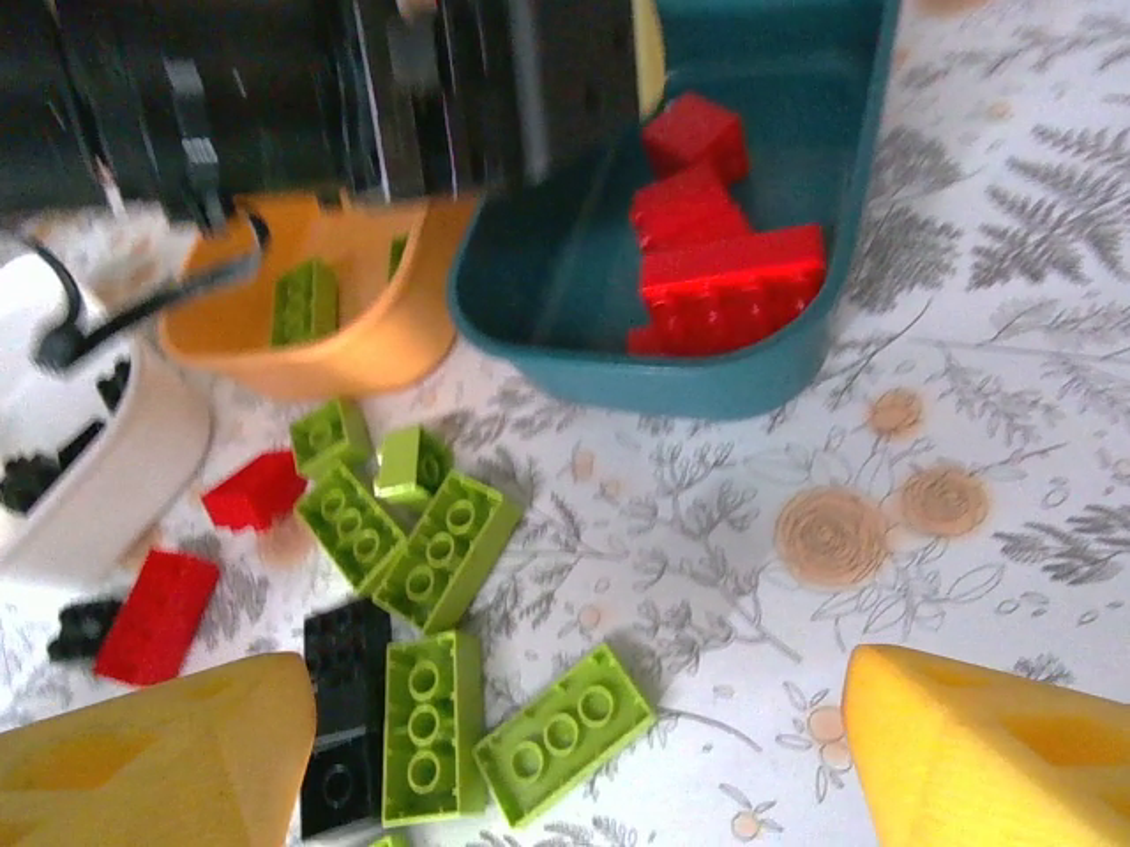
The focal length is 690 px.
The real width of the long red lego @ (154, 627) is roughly 4 cm.
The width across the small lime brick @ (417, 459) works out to 3 cm.
